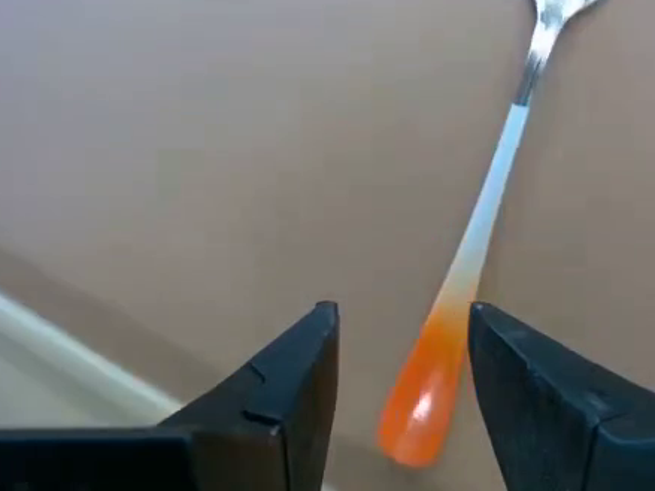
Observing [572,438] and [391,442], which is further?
[391,442]

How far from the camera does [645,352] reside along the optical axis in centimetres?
14.5

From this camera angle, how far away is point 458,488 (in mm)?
163

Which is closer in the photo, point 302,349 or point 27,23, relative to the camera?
point 302,349

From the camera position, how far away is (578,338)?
15.2 cm

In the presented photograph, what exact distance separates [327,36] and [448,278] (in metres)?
0.099

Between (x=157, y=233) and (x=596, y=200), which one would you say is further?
(x=157, y=233)

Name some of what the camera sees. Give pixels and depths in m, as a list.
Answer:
- fork [493, 205]: 0.160 m

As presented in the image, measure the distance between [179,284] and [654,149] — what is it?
18.0 cm

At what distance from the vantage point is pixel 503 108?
15.8 centimetres

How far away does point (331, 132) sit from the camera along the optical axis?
180 millimetres

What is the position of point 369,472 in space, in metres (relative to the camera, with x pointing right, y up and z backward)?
(0.015, -0.082, -0.173)

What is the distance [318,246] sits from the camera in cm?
18.4

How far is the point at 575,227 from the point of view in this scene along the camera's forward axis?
15.2 centimetres

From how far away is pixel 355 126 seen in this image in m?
0.176

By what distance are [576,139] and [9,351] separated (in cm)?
25.5

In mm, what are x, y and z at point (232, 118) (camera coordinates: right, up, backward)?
(-37, 50, -195)

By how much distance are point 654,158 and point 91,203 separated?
21.9 centimetres
